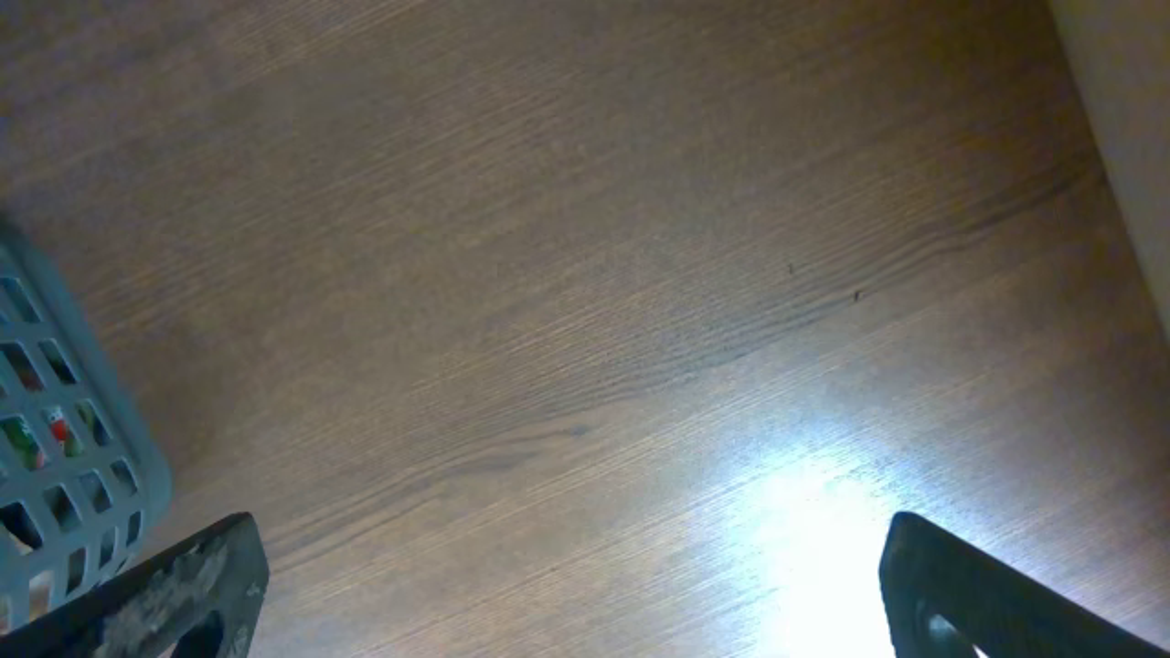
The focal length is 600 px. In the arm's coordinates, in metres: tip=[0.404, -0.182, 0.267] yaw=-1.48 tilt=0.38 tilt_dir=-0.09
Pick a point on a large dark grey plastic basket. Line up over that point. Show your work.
Large dark grey plastic basket: at (112, 481)
Spot straight below the gripper: (549, 357)
Gap right in the image ≈ -0.226 m
Gap up in the image ≈ -0.059 m
Image right, in the arm's axes = (cos(yaw), sin(yaw)) = (cos(-1.48), sin(-1.48)) = (0.091, -0.996)
Image up, in the arm's axes = (-sin(yaw), cos(yaw)) = (0.996, 0.091)
Move = gap right × image right + gap up × image up = -0.226 × (0.091, -0.996) + (-0.059) × (0.996, 0.091) = (-0.079, 0.220) m
New position = tip + move = (0.404, -0.182) + (-0.079, 0.220) = (0.325, 0.038) m
Length of the move = √((-0.079)² + 0.220²) = 0.234 m
Already lined up (within 0.02 m)? 0.234 ≥ 0.02, so no
